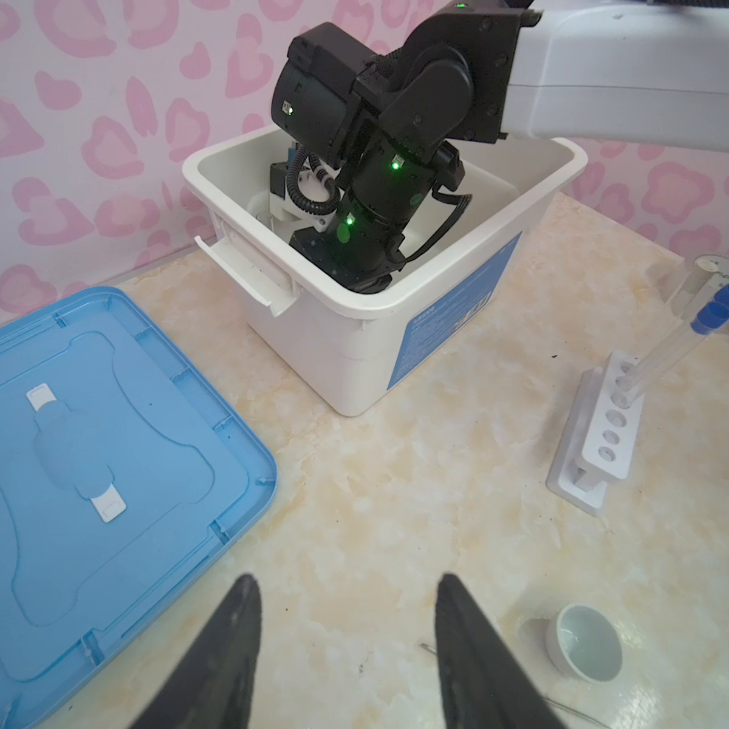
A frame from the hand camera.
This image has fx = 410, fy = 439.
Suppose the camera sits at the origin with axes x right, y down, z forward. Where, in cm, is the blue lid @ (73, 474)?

(-23.5, 9.1, 35.5)

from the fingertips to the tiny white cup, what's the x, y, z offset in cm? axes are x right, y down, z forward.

(17.5, 14.0, 20.0)

